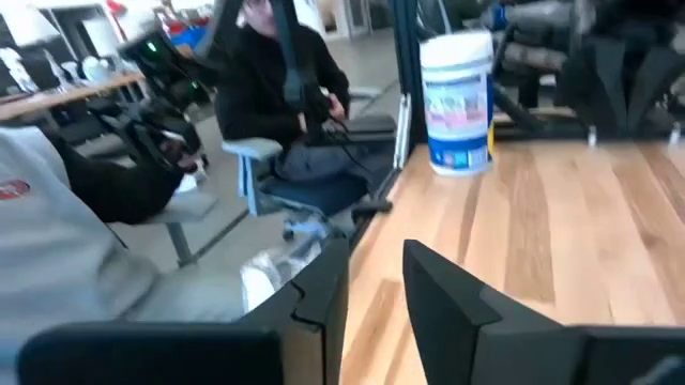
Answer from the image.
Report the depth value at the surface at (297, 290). about 7.1 centimeters
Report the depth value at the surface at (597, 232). about 40.5 centimeters
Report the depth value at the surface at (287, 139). about 128.8 centimeters
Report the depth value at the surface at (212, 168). about 334.1 centimeters
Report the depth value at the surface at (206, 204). about 84.0 centimeters
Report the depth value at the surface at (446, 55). about 50.4 centimeters
